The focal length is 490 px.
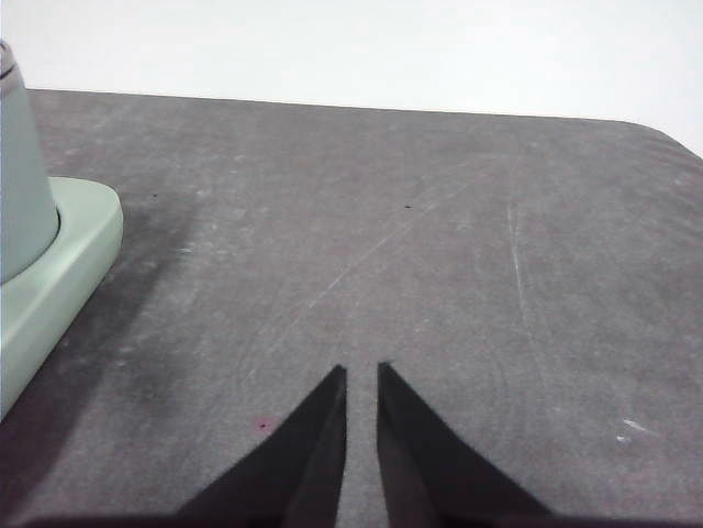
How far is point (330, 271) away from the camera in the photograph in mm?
362

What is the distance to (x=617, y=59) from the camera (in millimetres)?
652

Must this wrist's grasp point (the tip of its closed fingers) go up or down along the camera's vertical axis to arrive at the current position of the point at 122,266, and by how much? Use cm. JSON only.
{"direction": "up", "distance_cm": 2.7}

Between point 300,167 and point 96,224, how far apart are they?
0.809 feet

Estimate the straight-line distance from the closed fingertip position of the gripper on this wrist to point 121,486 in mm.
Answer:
156

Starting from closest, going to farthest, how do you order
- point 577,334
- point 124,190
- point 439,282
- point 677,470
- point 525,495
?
point 525,495 < point 677,470 < point 577,334 < point 439,282 < point 124,190

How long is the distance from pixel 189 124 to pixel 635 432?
1.763 feet

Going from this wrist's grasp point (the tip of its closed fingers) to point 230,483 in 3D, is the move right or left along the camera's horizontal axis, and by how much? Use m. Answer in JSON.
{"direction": "left", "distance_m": 0.020}

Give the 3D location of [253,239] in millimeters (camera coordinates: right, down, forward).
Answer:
(-85, -18, 391)

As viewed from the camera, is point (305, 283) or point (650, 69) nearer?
point (305, 283)

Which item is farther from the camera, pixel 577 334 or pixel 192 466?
pixel 577 334

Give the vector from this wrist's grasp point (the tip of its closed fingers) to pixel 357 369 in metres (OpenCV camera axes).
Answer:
(-0.003, 0.031, 0.160)

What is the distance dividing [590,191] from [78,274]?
0.456 m

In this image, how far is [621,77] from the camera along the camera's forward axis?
2.183 feet

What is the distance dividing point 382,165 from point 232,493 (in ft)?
1.564

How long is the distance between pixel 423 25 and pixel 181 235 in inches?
16.93

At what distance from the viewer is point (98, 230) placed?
0.944 feet

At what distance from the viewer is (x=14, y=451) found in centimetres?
22.7

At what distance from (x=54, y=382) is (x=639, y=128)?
2.429 ft

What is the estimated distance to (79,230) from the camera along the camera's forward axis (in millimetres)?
284

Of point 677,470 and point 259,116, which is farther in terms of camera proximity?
point 259,116

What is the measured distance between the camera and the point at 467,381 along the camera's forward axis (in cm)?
28.1

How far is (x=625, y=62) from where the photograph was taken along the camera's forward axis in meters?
0.654

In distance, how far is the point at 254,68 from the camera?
0.658 metres

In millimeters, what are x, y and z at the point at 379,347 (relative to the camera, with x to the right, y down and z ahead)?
(12, 51, 299)

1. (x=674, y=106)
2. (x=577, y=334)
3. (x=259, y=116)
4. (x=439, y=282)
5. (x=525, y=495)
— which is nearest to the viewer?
(x=525, y=495)

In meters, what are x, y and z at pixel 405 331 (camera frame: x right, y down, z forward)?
(0.029, 0.044, 0.312)
